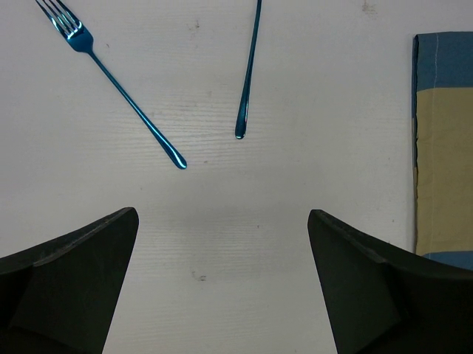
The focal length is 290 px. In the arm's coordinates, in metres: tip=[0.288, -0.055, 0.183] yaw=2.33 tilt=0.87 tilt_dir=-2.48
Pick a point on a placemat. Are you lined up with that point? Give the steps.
Placemat: at (443, 147)
Going straight down, the gripper lands at: (210, 194)
Gap right in the picture ~ 0.271 m
Gap up in the picture ~ 0.056 m
Picture right, in the arm's axes = (cos(yaw), sin(yaw)) = (cos(2.33), sin(2.33)) = (-0.688, 0.725)
Picture up, in the arm's axes = (-sin(yaw), cos(yaw)) = (-0.725, -0.688)
Move = gap right * picture right + gap up * picture up = 0.271 * (-0.688, 0.725) + 0.056 * (-0.725, -0.688) = (-0.227, 0.158) m
Target = tip + move = (0.288, -0.055) + (-0.227, 0.158) = (0.061, 0.103) m
Distance to move = sqrt((-0.227)**2 + 0.158**2) = 0.277 m
Lined up (within 0.02 m)? 0.277 >= 0.02, so no
